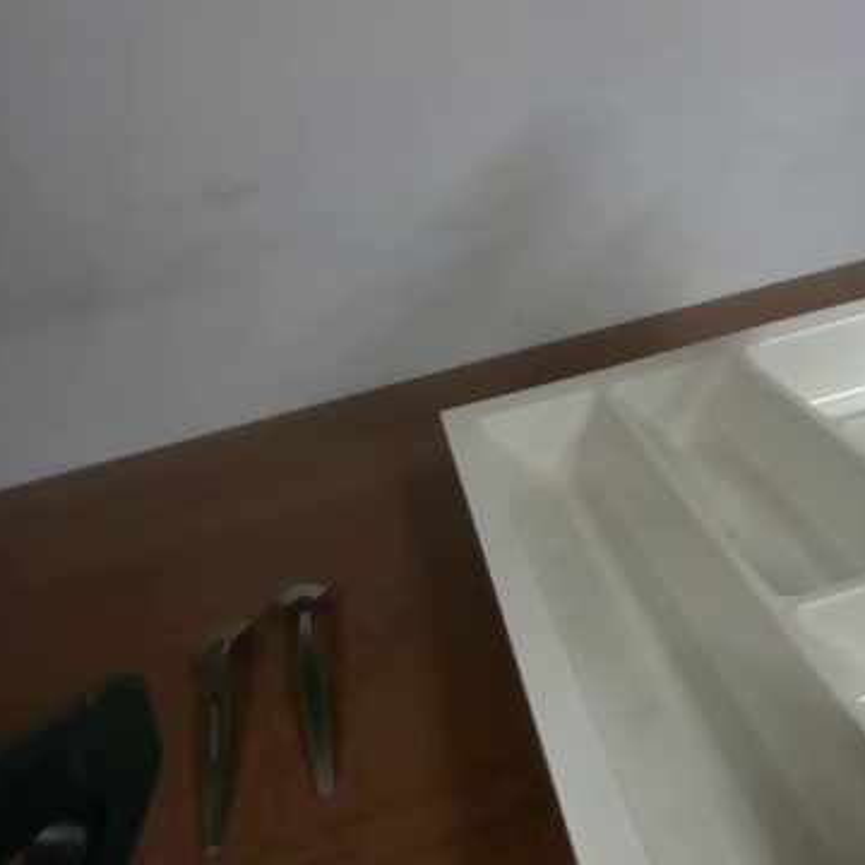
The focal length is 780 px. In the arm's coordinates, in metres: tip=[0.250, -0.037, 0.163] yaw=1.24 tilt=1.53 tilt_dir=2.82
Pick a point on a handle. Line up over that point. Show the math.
Handle: pixel (313, 657)
Where the gripper would land: below the image
Error right in the image ≈ -0.134 m
Error up in the image ≈ 0.202 m
Image right, in the arm's axes = (cos(yaw), sin(yaw)) = (cos(1.24), sin(1.24)) = (0.325, 0.946)
Image up, in the arm's axes = (-sin(yaw), cos(yaw)) = (-0.946, 0.325)
Move = error right · image right + error up · image up = -0.134 · (0.325, 0.946) + 0.202 · (-0.946, 0.325) = (-0.235, -0.061) m
Goal = tip + move = (0.250, -0.037) + (-0.235, -0.061) = (0.015, -0.098) m
Length of the move = √((-0.235)² + (-0.061)²) = 0.243 m
Lined up before the move (within 0.02 m)? 0.243 ≥ 0.02, so no
